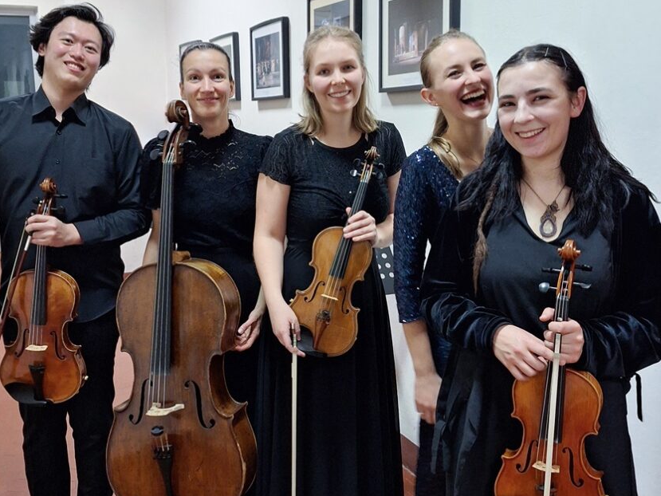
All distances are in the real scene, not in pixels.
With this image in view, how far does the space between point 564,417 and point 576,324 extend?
16 centimetres

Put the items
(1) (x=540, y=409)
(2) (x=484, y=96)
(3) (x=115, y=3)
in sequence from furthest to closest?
(3) (x=115, y=3), (2) (x=484, y=96), (1) (x=540, y=409)

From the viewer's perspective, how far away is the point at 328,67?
1707 millimetres

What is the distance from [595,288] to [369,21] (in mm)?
1933

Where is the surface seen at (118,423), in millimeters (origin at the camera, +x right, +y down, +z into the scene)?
(-548, 452, 1765)

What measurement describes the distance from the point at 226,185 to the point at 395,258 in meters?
0.60

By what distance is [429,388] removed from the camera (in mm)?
1508

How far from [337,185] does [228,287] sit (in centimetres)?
39

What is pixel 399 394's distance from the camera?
287cm

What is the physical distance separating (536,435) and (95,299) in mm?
1255

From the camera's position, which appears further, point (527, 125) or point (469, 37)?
point (469, 37)

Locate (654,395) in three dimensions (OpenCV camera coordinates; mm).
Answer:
(834, 379, 1788)

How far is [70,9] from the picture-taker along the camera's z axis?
6.11ft

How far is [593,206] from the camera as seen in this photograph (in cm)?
120

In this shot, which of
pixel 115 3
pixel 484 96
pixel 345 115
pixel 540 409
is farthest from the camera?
pixel 115 3

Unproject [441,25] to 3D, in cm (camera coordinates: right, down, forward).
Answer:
(38, -77, 238)

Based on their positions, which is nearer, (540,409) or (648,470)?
(540,409)

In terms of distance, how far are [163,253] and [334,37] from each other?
70 centimetres

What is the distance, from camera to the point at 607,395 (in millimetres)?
1203

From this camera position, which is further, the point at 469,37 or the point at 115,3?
the point at 115,3

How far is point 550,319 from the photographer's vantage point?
115 centimetres

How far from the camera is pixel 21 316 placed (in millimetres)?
1764

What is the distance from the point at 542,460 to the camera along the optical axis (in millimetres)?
1142
